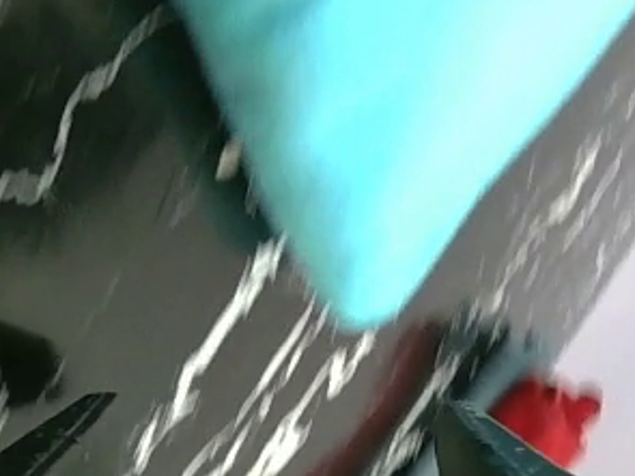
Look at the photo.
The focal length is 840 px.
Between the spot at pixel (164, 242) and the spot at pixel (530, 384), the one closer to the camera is the spot at pixel (164, 242).
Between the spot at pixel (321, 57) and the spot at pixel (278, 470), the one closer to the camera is the spot at pixel (321, 57).
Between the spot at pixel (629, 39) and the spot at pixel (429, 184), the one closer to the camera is the spot at pixel (429, 184).
